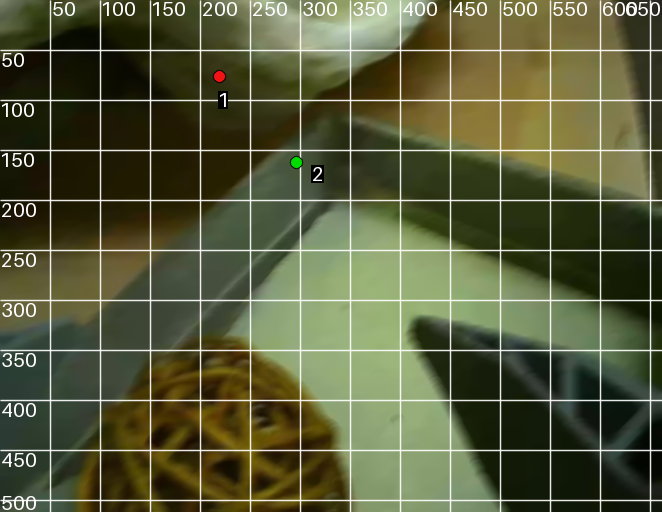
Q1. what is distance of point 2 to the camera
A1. The camera is separated from point 2 by 0.257 m.

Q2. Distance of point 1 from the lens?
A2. Point 1 has a depth from the camera of 0.238 m.

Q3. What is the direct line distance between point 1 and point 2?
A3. From point 1 to point 2 it is 0.059 m.

